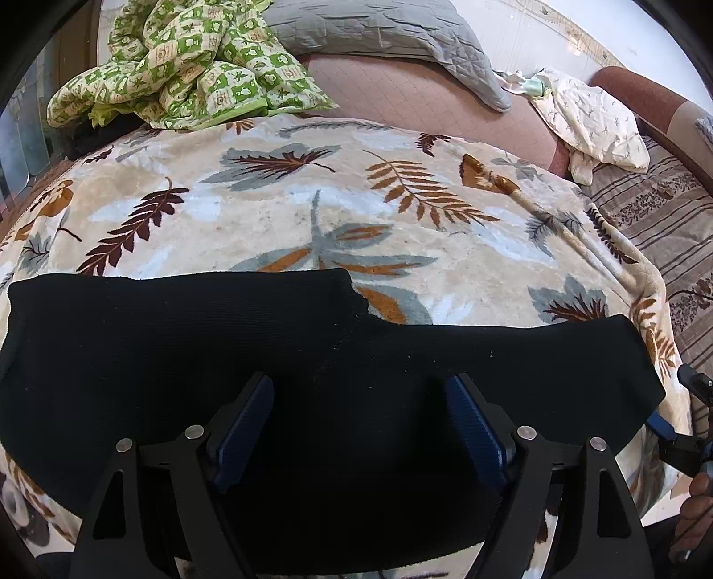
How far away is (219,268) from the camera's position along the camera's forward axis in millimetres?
174

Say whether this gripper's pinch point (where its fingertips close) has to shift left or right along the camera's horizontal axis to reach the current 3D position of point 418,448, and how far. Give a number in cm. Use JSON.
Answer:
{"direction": "right", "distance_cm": 2.5}

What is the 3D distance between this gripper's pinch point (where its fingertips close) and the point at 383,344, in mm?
18

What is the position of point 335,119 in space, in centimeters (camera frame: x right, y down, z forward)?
(-4.5, -34.3, 43.9)

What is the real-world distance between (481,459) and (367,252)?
16.2 cm

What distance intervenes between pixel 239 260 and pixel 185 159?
224 mm

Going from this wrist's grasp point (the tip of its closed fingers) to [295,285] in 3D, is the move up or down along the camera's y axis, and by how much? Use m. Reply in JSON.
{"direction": "up", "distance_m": 0.043}

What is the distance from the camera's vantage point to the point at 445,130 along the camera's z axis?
1.597 ft

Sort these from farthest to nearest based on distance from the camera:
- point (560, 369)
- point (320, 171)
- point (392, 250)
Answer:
point (320, 171)
point (392, 250)
point (560, 369)

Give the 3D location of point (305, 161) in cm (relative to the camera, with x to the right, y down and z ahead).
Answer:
(-6.3, -16.2, 28.9)

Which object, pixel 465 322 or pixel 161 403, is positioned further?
pixel 465 322

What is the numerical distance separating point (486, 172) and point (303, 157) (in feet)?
0.906

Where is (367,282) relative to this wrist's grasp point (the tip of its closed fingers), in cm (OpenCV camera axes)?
(0.6, -4.7, 5.5)

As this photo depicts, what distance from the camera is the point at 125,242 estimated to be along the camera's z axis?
17.4cm

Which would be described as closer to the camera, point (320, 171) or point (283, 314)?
point (283, 314)

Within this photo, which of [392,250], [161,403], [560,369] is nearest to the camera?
[161,403]

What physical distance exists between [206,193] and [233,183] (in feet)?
0.100

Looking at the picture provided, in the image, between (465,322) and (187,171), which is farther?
(187,171)

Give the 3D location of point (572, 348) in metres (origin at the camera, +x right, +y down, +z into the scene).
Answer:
(0.152, 0.034, 0.153)

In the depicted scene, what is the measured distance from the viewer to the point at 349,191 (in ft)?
0.836

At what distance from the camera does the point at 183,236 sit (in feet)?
0.616

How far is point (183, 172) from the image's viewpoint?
0.819ft

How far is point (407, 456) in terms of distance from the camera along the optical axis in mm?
100

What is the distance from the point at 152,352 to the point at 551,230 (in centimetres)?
40.3

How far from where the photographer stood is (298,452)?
9.9 centimetres

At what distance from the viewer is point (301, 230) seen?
207mm

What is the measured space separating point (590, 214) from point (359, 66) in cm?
54.4
